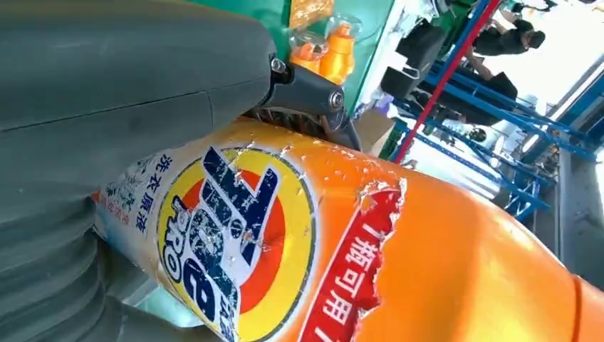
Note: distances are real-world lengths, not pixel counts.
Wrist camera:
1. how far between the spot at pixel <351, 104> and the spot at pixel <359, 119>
6 in.
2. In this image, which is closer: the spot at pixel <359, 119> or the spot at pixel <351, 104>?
The spot at pixel <351, 104>.
